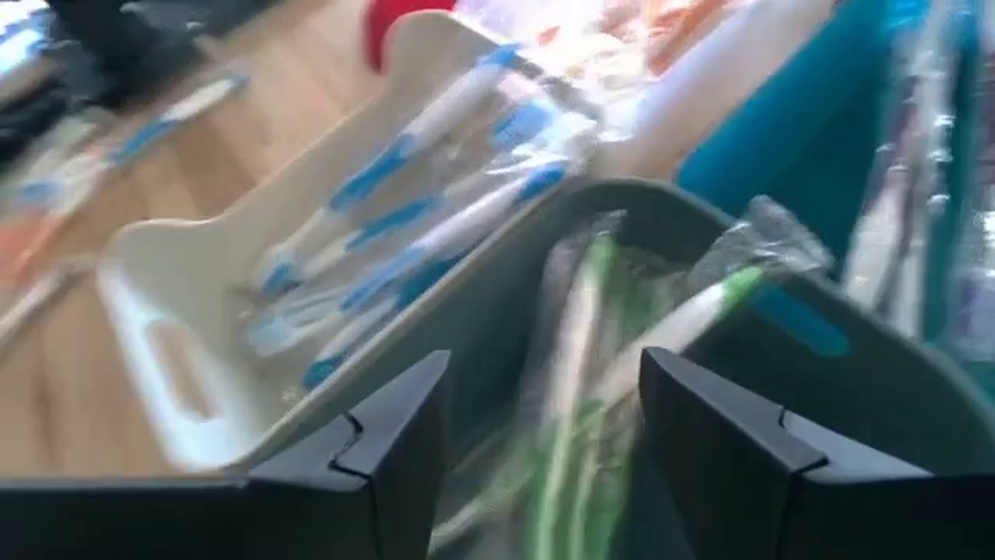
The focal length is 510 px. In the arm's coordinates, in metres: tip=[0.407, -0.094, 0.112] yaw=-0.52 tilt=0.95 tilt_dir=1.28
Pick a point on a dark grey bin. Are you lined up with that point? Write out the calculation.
Dark grey bin: at (871, 406)
Where the gripper would land, going straight down: (604, 446)
Offset right in the image ≈ 0.077 m
Offset up in the image ≈ 0.003 m
Image right, in the arm's axes = (cos(yaw), sin(yaw)) = (cos(-0.52), sin(-0.52)) = (0.868, -0.497)
Image up, in the arm's axes = (-sin(yaw), cos(yaw)) = (0.497, 0.868)
Move = offset right · image right + offset up · image up = 0.077 · (0.868, -0.497) + 0.003 · (0.497, 0.868) = (0.068, -0.036) m
Target = tip + move = (0.407, -0.094) + (0.068, -0.036) = (0.475, -0.130) m
Length of the move = √(0.068² + (-0.036)²) = 0.077 m
Lined up (within 0.02 m)? 0.077 ≥ 0.02, so no
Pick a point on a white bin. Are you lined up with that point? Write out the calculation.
White bin: at (171, 336)
Where the gripper would land, going straight down: (604, 446)
Offset right in the image ≈ -0.180 m
Offset up in the image ≈ 0.051 m
Image right, in the arm's axes = (cos(yaw), sin(yaw)) = (cos(-0.52), sin(-0.52)) = (0.868, -0.497)
Image up, in the arm's axes = (-sin(yaw), cos(yaw)) = (0.497, 0.868)
Move = offset right · image right + offset up · image up = -0.180 · (0.868, -0.497) + 0.051 · (0.497, 0.868) = (-0.131, 0.134) m
Target = tip + move = (0.407, -0.094) + (-0.131, 0.134) = (0.276, 0.040) m
Length of the move = √((-0.131)² + 0.134²) = 0.187 m
Lined up (within 0.02 m)? 0.187 ≥ 0.02, so no
